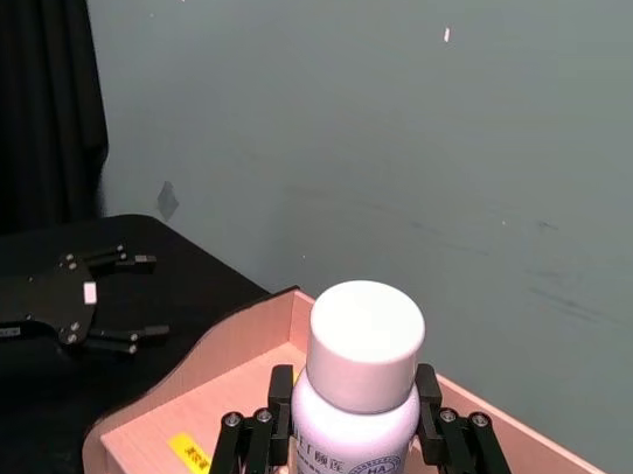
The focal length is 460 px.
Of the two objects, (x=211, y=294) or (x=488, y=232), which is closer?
(x=488, y=232)

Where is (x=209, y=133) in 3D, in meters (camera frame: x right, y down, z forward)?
(-0.159, -0.154, 0.691)

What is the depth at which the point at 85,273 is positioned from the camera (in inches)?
14.66

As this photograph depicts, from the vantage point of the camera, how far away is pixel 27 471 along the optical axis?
0.367 metres

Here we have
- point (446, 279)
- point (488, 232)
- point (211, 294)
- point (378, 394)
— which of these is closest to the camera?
point (378, 394)

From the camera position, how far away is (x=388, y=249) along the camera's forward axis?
0.509 metres

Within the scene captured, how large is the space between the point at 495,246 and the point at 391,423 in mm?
327

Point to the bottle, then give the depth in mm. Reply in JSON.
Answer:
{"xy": [364, 339], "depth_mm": 128}

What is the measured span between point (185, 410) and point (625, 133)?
0.383 m

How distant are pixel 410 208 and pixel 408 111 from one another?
0.098m

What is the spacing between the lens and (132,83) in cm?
81.6

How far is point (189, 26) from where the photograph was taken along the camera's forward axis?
66.7cm

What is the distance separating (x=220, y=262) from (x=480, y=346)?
0.425 meters

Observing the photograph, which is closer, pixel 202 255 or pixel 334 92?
pixel 334 92

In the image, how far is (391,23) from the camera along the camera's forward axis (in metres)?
0.446

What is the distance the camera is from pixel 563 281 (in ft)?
1.271

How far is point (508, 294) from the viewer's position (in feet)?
1.392

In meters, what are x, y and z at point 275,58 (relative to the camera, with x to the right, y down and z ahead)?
(-0.051, -0.219, 0.565)
